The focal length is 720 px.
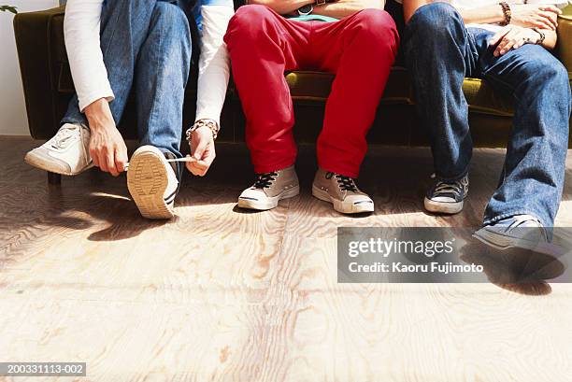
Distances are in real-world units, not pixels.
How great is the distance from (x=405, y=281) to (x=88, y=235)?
30.7 inches

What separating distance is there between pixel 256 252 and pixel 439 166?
64cm

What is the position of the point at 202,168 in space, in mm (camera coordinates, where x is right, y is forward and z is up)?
(-214, 1844, 57)

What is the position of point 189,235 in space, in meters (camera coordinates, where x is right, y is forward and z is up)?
(-0.24, 1.79, -0.11)

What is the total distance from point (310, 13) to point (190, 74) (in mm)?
414

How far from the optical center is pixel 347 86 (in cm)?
199

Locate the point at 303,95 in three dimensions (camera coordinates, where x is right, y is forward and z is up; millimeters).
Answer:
(51, 2123, 281)

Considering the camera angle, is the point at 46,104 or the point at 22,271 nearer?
the point at 22,271

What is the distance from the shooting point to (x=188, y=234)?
5.88 feet

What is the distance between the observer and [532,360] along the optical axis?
1.19 metres

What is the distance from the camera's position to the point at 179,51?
6.40ft

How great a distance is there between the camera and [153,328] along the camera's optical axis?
127 cm

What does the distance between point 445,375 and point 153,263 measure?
72cm

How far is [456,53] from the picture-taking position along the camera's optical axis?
1.92m

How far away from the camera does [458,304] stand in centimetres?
142

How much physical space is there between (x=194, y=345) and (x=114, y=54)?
980mm

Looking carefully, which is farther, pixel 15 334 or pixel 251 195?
pixel 251 195

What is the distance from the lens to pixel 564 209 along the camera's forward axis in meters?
2.07

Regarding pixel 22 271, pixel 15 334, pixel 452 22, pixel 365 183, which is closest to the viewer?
pixel 15 334

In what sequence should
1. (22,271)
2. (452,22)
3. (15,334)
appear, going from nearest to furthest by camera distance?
(15,334) < (22,271) < (452,22)

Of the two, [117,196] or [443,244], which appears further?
[117,196]

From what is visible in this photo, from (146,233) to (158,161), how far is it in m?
0.20

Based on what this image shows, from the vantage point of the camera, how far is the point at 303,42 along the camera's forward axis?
2.10 meters
